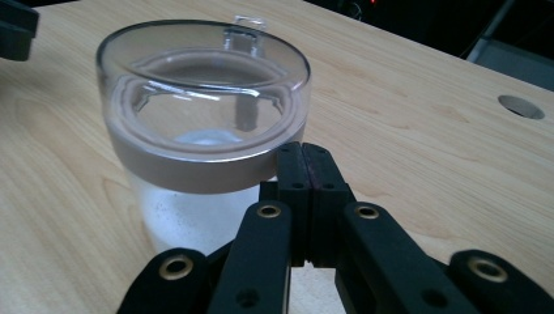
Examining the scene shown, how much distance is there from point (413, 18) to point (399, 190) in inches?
58.33

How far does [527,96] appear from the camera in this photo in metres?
0.35

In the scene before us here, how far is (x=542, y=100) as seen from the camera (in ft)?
1.15

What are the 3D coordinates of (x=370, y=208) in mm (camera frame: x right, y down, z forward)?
(24, 13, 74)

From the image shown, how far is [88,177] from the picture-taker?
7.39 inches

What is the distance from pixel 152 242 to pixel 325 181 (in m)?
0.12

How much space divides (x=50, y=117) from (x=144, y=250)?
0.15 metres

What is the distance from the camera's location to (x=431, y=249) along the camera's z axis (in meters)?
0.18

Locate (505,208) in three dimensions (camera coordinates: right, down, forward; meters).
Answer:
(0.173, 0.039, 0.214)

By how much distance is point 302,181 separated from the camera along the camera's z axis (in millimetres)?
83

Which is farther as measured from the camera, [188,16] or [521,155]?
[188,16]

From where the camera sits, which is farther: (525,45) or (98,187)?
(525,45)

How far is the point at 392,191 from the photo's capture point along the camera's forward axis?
0.21 m

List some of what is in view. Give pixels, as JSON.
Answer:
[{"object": "clear jar", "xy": [201, 131]}]

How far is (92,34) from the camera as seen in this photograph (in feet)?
1.08

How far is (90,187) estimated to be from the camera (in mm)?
182

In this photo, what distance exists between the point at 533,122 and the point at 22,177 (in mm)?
466

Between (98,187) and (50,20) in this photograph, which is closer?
(98,187)
